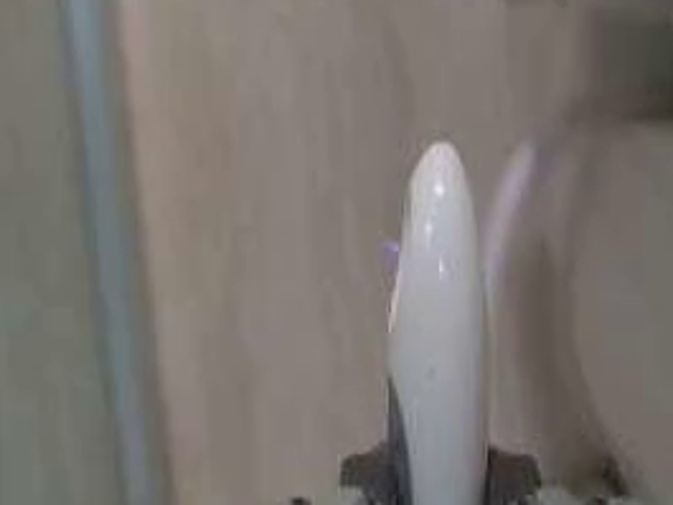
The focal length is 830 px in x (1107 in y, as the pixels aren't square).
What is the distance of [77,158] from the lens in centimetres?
63.7

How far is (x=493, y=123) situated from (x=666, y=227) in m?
0.27

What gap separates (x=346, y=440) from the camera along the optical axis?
0.67m

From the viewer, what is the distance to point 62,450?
24.35 inches

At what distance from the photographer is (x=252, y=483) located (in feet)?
2.21

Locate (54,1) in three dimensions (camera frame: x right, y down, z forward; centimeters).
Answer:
(-21.1, -14.2, 63.8)

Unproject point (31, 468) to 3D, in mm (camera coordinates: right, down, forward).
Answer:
(-208, 111, 589)

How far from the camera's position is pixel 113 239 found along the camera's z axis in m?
0.66

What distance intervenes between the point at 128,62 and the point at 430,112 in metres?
0.24

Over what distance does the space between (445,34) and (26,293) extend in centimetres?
34.4

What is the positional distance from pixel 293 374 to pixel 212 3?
23.1 cm

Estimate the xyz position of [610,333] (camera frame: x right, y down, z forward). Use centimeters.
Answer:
(16.0, 3.6, 47.5)

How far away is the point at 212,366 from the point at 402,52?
24.2 centimetres

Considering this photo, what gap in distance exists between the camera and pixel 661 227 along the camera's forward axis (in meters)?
0.40

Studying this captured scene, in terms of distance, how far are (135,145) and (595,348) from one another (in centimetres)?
37.9

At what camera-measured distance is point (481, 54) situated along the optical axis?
0.66 meters

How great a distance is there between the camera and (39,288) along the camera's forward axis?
602 millimetres

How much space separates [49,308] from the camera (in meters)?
0.61
